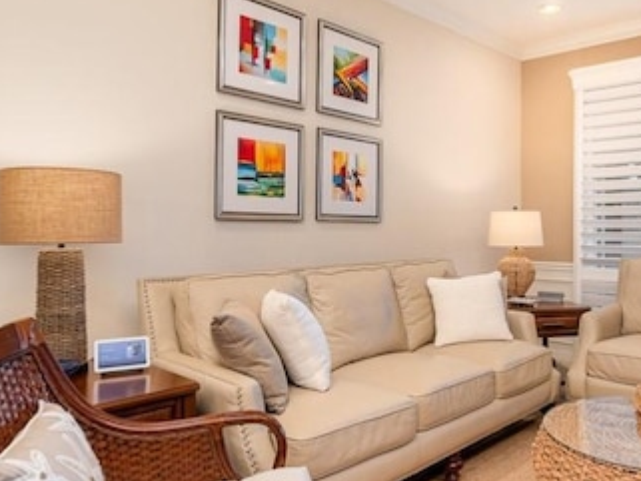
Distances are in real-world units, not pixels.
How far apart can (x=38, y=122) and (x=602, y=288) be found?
12.6 feet

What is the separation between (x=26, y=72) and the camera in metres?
2.46

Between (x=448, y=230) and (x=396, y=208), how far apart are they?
590mm

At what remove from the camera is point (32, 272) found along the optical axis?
8.25 feet

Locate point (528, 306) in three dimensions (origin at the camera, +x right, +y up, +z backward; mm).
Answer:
(1393, -436, -3742)

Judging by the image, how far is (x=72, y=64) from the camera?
101 inches

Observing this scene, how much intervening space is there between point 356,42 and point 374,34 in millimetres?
207

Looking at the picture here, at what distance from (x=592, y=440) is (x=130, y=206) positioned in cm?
211

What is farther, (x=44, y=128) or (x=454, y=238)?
(x=454, y=238)

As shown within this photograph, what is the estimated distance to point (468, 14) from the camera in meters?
4.12

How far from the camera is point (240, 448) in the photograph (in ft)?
6.82

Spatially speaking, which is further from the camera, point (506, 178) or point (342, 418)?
point (506, 178)

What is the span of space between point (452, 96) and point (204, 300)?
2.57 m

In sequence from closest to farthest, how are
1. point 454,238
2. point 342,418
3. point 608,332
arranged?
point 342,418 < point 608,332 < point 454,238

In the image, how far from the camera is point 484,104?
4499 mm

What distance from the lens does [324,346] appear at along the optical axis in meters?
2.52

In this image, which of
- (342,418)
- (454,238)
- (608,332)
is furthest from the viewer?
(454,238)

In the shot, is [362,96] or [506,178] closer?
[362,96]

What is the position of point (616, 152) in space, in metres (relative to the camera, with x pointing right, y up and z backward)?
(2.30, 0.68, -4.19)

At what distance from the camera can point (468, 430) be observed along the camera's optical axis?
104 inches

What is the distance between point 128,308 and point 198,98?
40.4 inches

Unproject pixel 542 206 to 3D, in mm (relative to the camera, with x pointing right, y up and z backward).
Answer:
(1911, 291, -4754)

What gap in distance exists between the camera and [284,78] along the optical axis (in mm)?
3223
